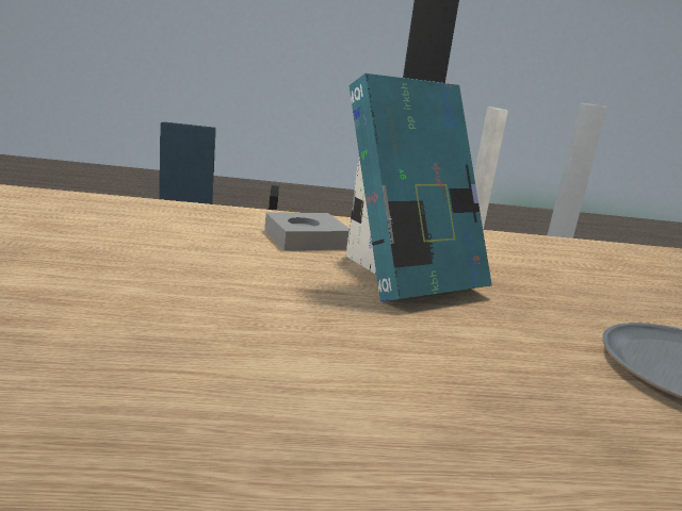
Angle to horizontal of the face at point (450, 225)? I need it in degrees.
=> 62 deg
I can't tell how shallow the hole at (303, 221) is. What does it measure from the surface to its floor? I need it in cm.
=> 0.8 cm
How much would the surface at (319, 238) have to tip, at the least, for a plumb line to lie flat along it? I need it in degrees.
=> 0 deg
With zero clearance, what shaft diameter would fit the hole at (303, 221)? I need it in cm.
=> 4.2 cm
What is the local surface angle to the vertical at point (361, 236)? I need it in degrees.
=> 0 deg
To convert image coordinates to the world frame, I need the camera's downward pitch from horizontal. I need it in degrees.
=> 18 deg
